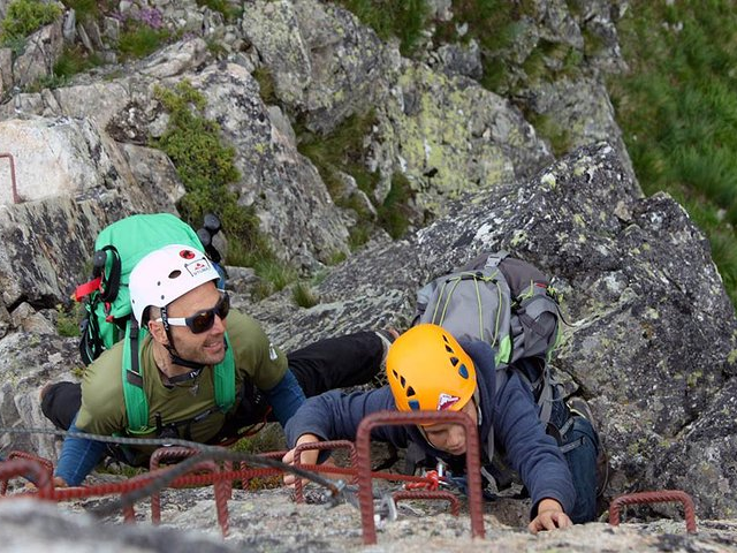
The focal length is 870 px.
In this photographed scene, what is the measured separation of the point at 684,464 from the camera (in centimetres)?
624

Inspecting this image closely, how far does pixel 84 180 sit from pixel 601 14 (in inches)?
403

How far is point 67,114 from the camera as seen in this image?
9913mm

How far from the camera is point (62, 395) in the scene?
6.31 m

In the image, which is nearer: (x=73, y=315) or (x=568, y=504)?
(x=568, y=504)

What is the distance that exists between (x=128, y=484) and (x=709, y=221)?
40.9 ft

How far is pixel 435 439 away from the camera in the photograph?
177 inches

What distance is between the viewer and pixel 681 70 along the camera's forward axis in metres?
16.1

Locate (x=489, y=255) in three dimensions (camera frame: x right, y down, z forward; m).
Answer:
(0.88, -0.15, 6.29)

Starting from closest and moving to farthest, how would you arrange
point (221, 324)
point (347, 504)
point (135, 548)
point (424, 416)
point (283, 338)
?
point (135, 548) → point (424, 416) → point (347, 504) → point (221, 324) → point (283, 338)

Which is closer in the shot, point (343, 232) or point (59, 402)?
point (59, 402)

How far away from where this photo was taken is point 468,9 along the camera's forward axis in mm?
14035

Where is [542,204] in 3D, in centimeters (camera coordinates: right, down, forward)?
(151, -62, 752)

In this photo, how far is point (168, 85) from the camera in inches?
410

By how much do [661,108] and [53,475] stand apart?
13231 millimetres

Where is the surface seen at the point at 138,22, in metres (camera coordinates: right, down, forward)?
(-2.95, -3.26, 11.23)

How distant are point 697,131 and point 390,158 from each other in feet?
19.7

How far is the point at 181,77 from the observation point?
10640mm

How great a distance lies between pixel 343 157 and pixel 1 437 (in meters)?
6.64

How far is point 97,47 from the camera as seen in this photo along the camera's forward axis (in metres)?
10.9

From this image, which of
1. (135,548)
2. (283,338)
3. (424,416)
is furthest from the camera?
(283,338)

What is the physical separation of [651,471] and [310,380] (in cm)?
260

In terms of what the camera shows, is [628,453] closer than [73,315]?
Yes
